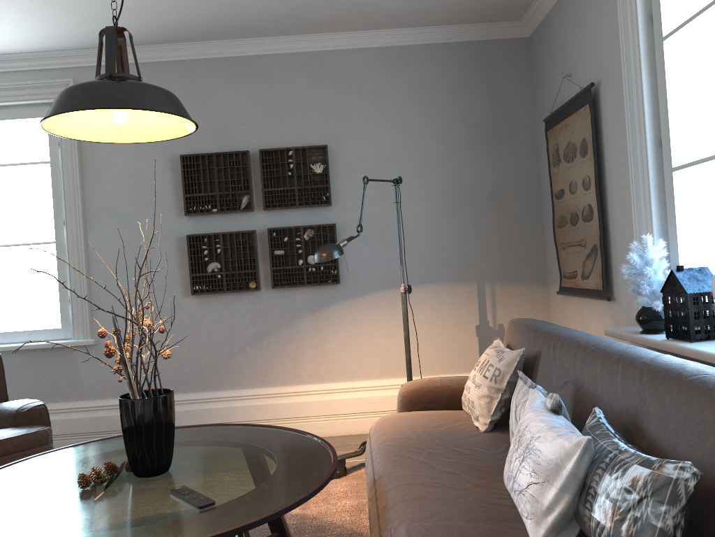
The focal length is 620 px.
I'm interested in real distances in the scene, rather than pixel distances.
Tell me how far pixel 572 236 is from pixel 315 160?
1761 mm

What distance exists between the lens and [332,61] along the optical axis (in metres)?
4.29

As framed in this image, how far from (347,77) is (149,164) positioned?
1.49 meters

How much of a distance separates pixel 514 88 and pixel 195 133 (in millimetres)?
2239

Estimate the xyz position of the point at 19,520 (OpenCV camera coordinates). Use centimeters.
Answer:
(-96, 73, 176)

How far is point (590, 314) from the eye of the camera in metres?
3.56

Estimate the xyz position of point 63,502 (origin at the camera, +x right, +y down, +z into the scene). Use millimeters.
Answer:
(-893, 722, 1882)

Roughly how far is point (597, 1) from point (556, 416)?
2388 millimetres

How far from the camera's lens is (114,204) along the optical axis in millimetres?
4268

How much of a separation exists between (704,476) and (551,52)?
3.18 meters

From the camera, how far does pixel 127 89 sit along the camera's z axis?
6.28ft

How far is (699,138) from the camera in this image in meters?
2.43

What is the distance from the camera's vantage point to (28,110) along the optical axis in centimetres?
430

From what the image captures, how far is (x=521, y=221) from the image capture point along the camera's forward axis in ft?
14.1

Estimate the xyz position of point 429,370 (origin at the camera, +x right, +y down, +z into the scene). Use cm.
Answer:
(50, 74, 428)

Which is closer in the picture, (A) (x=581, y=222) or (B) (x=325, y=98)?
(A) (x=581, y=222)

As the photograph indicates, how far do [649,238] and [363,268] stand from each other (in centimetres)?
209

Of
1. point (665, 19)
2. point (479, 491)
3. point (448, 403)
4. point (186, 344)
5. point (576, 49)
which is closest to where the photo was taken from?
point (479, 491)

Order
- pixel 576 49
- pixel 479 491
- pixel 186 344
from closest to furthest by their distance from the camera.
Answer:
1. pixel 479 491
2. pixel 576 49
3. pixel 186 344

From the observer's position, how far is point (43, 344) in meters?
4.19

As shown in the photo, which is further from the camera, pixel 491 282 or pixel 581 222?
pixel 491 282

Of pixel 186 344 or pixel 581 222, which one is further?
pixel 186 344

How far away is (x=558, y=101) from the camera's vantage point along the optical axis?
3.83 metres
